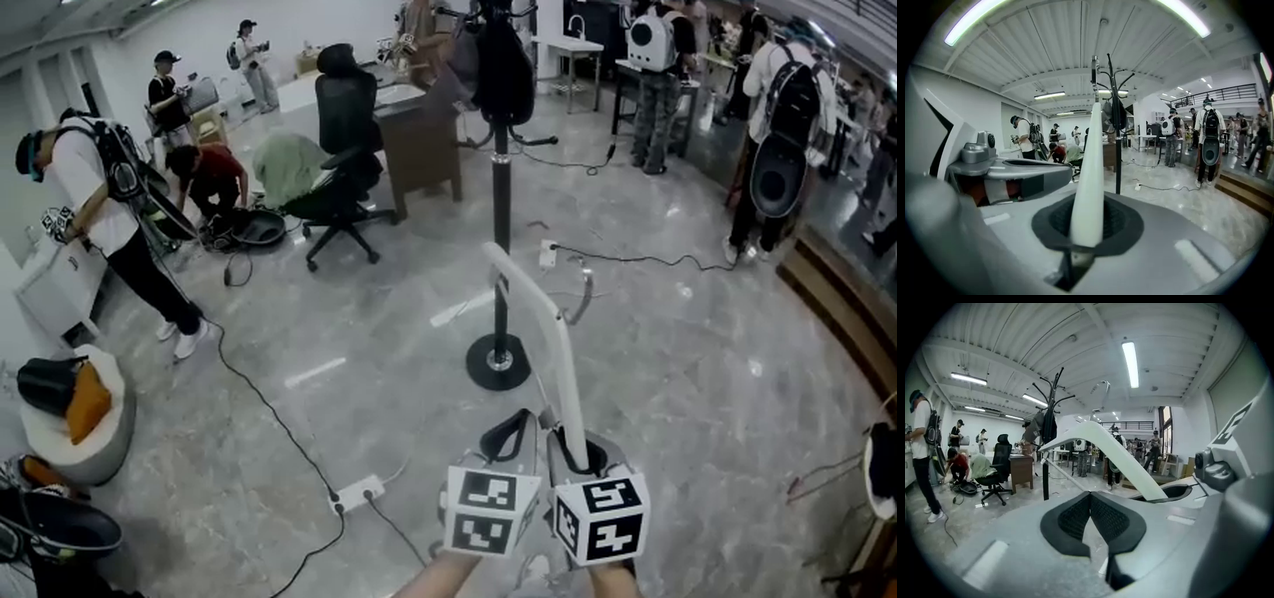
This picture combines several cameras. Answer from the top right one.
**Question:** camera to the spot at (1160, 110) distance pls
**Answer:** 4.22 m.

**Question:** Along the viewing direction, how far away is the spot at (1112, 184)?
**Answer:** 1.73 m.

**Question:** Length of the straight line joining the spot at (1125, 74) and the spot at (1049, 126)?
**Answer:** 4.77 m.

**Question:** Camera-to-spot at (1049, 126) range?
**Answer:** 5.03 m.

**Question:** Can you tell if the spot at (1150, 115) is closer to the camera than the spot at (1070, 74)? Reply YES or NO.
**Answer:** NO.

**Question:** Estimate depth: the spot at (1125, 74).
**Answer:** 2.13 m.

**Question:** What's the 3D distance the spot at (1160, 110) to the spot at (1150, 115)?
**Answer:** 0.88 m.

